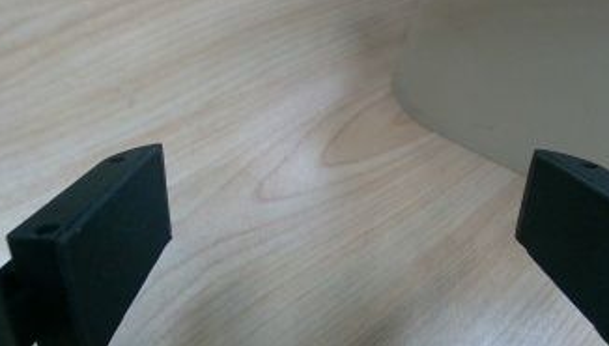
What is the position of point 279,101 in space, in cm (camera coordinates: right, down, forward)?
(-1.0, -2.9, 16.3)

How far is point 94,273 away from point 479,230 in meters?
0.12

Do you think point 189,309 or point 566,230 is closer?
point 566,230

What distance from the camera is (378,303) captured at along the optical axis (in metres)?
0.12

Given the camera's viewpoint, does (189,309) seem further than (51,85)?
No

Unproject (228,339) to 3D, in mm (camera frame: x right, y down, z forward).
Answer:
(-21, 45, 113)

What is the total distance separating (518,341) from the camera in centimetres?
12.5

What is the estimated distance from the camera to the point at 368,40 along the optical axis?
0.634 feet

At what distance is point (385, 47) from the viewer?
19.2 cm

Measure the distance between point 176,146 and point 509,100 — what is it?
13.0 cm

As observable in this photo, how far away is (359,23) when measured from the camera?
200mm

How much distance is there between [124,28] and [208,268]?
0.12 m

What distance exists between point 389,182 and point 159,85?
97mm

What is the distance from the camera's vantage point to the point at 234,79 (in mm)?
166

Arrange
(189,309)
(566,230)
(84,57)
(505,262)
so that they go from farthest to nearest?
(84,57) > (505,262) > (189,309) > (566,230)

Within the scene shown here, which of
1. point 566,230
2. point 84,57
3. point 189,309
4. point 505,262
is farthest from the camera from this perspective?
point 84,57

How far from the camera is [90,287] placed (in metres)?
0.07

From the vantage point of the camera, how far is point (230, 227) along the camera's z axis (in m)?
0.13

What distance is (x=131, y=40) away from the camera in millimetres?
169

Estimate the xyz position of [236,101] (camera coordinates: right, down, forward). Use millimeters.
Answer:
(-27, -28, 159)

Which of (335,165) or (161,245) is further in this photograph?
(335,165)

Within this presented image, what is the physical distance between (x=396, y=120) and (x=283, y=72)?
0.173ft

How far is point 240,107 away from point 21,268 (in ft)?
0.35
